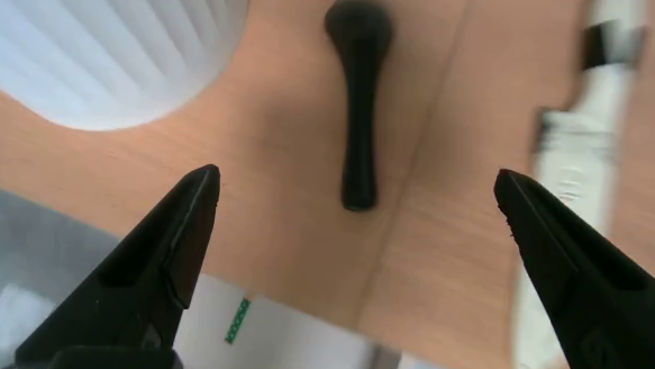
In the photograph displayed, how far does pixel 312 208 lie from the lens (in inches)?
9.13

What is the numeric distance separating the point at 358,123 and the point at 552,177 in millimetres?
140

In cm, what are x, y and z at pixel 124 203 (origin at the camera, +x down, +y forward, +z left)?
(1.1, 22.5, 12.4)

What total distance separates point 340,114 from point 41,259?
3.459 ft

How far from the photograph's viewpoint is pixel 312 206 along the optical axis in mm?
232

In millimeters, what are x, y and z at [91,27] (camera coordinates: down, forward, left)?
(-66, 156, 100)

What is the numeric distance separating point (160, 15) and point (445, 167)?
18.7cm

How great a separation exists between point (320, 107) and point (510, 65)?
5.82 inches

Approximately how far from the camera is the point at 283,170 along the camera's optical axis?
237 millimetres

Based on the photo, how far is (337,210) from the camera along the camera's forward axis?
232 millimetres

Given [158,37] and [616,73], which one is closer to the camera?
[158,37]

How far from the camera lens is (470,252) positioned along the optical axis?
9.12 inches

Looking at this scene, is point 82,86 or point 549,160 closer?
point 82,86

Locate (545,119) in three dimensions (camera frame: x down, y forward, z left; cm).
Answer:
(-4.6, 26.0, -15.6)

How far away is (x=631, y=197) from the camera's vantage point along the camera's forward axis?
25.4cm

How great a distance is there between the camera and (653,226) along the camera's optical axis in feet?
0.821

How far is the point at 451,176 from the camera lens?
0.799ft

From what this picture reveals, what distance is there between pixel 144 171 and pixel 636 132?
34.8 cm

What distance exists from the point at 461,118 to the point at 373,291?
0.134 meters

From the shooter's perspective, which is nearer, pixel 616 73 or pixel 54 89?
pixel 54 89

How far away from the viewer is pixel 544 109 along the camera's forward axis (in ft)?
0.862
